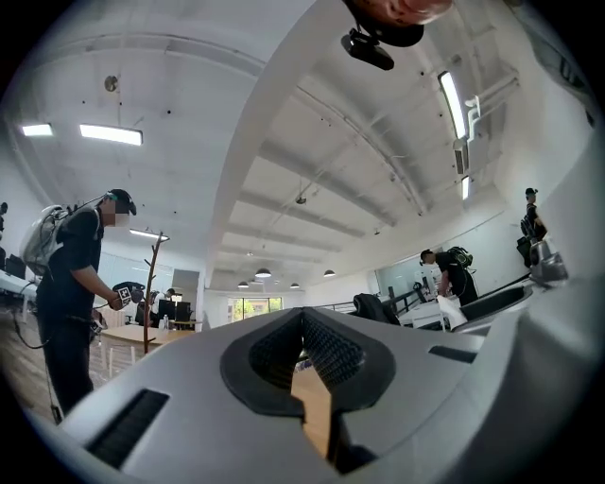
Distance of pixel (392,203) from camera < 6m?
yes

From this vantage point, how far off is pixel (383,188)? In m, please.
3.42m, roughly.

Depth estimate for pixel (369,156), please. In m, please.
Pixel (369,156) sits about 2.25m away.

